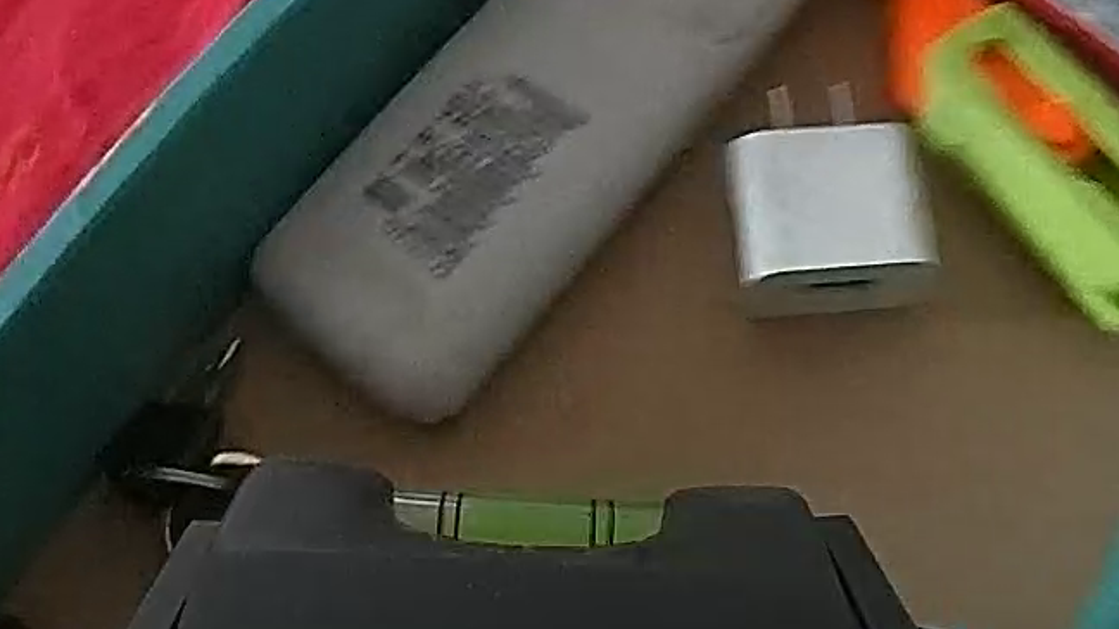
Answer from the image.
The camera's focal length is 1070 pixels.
Query: Determine whether the white charger located at (828,206) is wider than 6.7 cm. Return a boolean.
Result: false
Query: What is the distance between the camera and the white charger located at (828,206)?
Result: Roughly 21.0 cm from the viewpoint.
